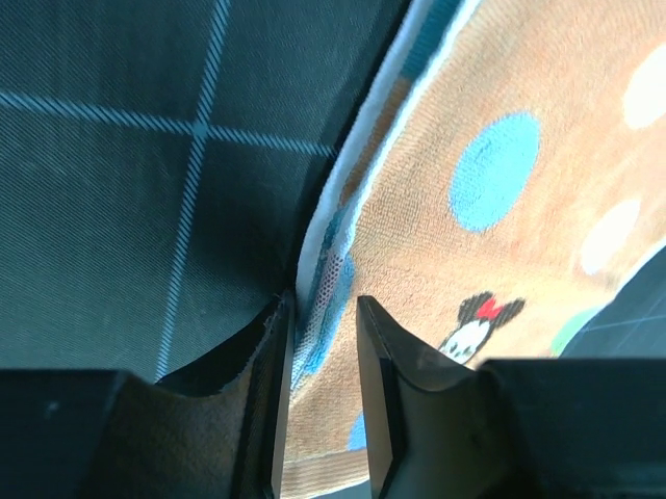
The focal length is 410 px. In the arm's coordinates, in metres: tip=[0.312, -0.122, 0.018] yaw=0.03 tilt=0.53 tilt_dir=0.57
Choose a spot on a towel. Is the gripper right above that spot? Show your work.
Towel: pixel (493, 200)
Going straight down, the gripper lands at: (324, 301)
Error right in the picture ≈ 0.076 m
Error up in the picture ≈ 0.024 m
Picture right, in the arm's axes = (cos(yaw), sin(yaw)) = (cos(0.03), sin(0.03)) = (1.000, 0.030)
Picture up, in the arm's axes = (-sin(yaw), cos(yaw)) = (-0.030, 1.000)
Move = error right × picture right + error up × picture up = 0.076 × (1.000, 0.030) + 0.024 × (-0.030, 1.000) = (0.075, 0.026) m
New position = tip + move = (0.312, -0.122) + (0.075, 0.026) = (0.387, -0.096) m
Distance to move = √(0.075² + 0.026²) = 0.079 m
Lined up (within 0.02 m)? 0.079 ≥ 0.02, so no
